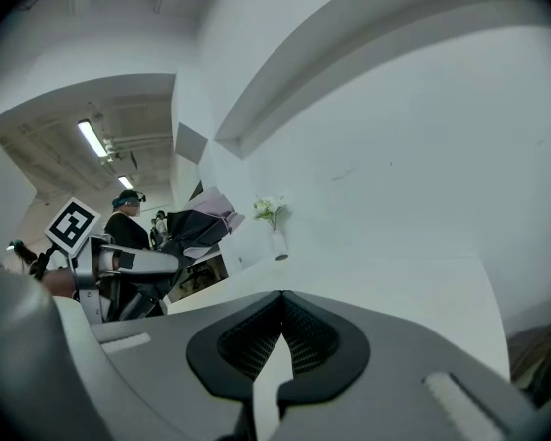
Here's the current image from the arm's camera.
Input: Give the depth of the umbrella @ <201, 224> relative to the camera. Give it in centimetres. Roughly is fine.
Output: 24 centimetres
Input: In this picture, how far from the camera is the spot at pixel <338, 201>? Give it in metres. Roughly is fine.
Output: 0.49 metres
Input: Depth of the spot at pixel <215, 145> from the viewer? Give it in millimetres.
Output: 810 millimetres
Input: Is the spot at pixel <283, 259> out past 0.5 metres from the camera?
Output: yes
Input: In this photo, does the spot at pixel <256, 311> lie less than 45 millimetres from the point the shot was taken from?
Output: no
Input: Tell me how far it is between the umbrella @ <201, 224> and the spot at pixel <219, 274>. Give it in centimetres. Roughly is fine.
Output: 261 centimetres
